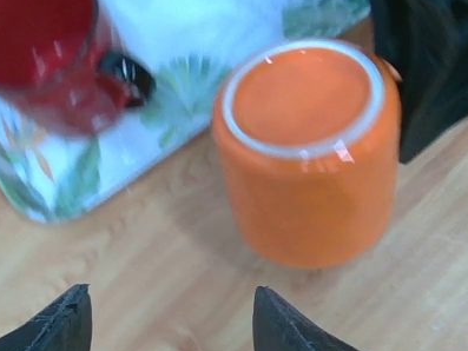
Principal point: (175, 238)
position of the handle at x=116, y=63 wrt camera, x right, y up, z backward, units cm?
(-3.3, 9.8, -28.4)

